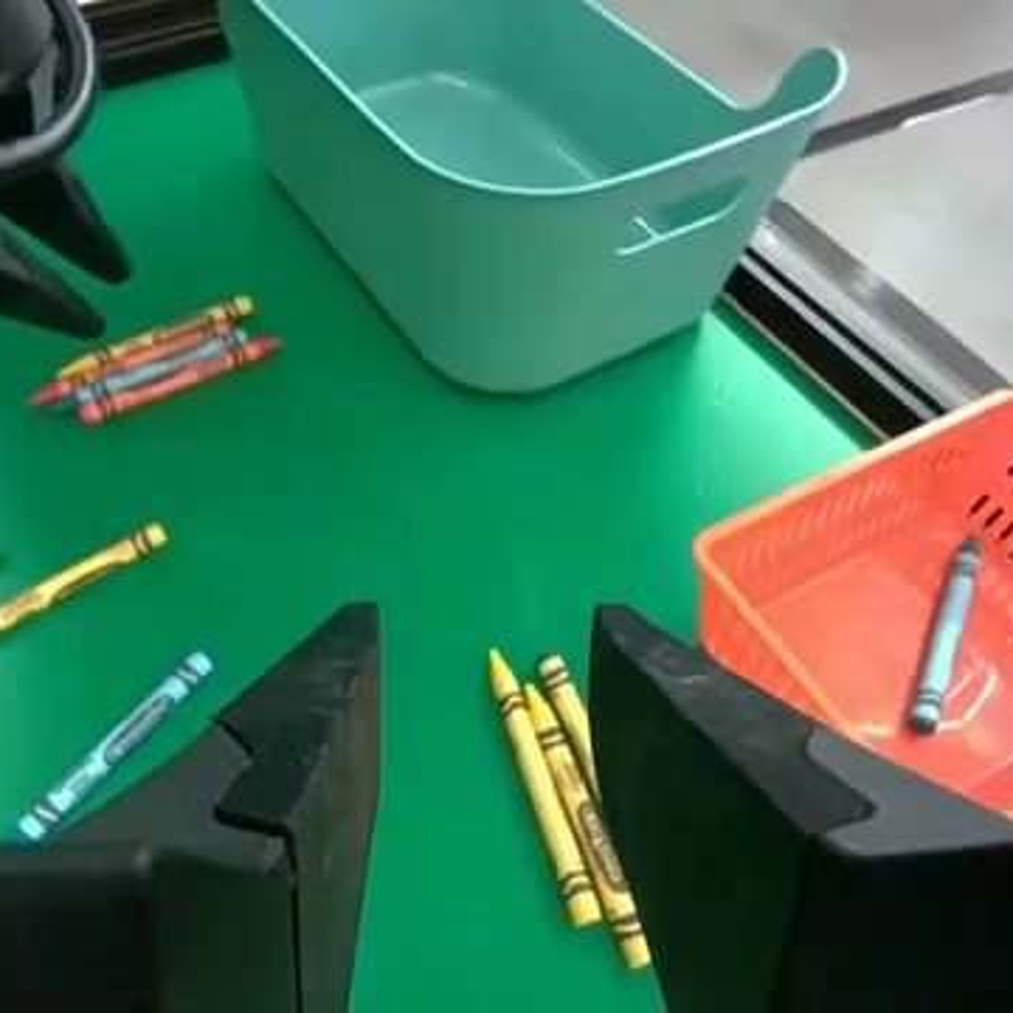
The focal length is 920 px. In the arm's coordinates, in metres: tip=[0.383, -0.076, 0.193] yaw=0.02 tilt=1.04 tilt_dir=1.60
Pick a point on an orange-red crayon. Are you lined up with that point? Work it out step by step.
Orange-red crayon: pixel (99, 409)
Where the gripper would land if lowered vertically: (461, 996)
Error right in the image ≈ -0.147 m
Error up in the image ≈ 0.218 m
Image right, in the arm's axes = (cos(yaw), sin(yaw)) = (cos(0.02), sin(0.02)) = (1.000, 0.020)
Image up, in the arm's axes = (-sin(yaw), cos(yaw)) = (-0.020, 1.000)
Move = error right · image right + error up · image up = -0.147 · (1.000, 0.020) + 0.218 · (-0.020, 1.000) = (-0.151, 0.215) m
New position = tip + move = (0.383, -0.076) + (-0.151, 0.215) = (0.232, 0.139) m
Distance to move = √((-0.151)² + 0.215²) = 0.263 m
Lined up (within 0.02 m)? 0.263 ≥ 0.02, so no
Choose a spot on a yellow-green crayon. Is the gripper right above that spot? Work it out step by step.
Yellow-green crayon: pixel (569, 783)
Where the gripper would land if lowered vertically: (461, 996)
Error right in the image ≈ 0.036 m
Error up in the image ≈ 0.060 m
Image right, in the arm's axes = (cos(yaw), sin(yaw)) = (cos(0.02), sin(0.02)) = (1.000, 0.020)
Image up, in the arm's axes = (-sin(yaw), cos(yaw)) = (-0.020, 1.000)
Move = error right · image right + error up · image up = 0.036 · (1.000, 0.020) + 0.060 · (-0.020, 1.000) = (0.035, 0.061) m
New position = tip + move = (0.383, -0.076) + (0.035, 0.061) = (0.418, -0.015) m
Distance to move = √(0.035² + 0.061²) = 0.070 m
Lined up (within 0.02 m)? 0.070 ≥ 0.02, so no
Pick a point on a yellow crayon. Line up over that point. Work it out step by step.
Yellow crayon: pixel (94, 566)
Where the gripper would land if lowered vertically: (461, 996)
Error right in the image ≈ -0.132 m
Error up in the image ≈ 0.139 m
Image right, in the arm's axes = (cos(yaw), sin(yaw)) = (cos(0.02), sin(0.02)) = (1.000, 0.020)
Image up, in the arm's axes = (-sin(yaw), cos(yaw)) = (-0.020, 1.000)
Move = error right · image right + error up · image up = -0.132 · (1.000, 0.020) + 0.139 · (-0.020, 1.000) = (-0.135, 0.136) m
New position = tip + move = (0.383, -0.076) + (-0.135, 0.136) = (0.248, 0.060) m
Distance to move = √((-0.135)² + 0.136²) = 0.192 m
Lined up to begin with (within 0.02 m)? 0.192 ≥ 0.02, so no
